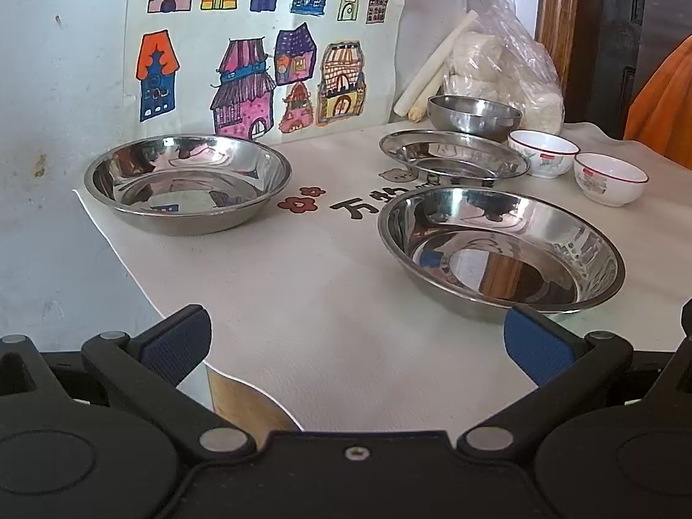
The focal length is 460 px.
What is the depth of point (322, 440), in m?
0.060
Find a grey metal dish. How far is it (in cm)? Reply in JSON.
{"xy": [448, 157], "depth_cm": 49.1}
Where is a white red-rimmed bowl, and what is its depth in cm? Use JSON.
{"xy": [613, 182], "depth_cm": 40.6}
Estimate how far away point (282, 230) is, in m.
0.327
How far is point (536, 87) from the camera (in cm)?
63.4
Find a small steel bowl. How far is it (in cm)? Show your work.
Location: (451, 113)
Opposite edges: (428, 107), (518, 126)
Size in the image = √((518 − 428)² + (126 − 107)²) = 92 px
Real size ≈ 11.7 cm
Depth = focal length × real size ÷ size in the image = 460 × 11.7 ÷ 92 = 58.5 cm
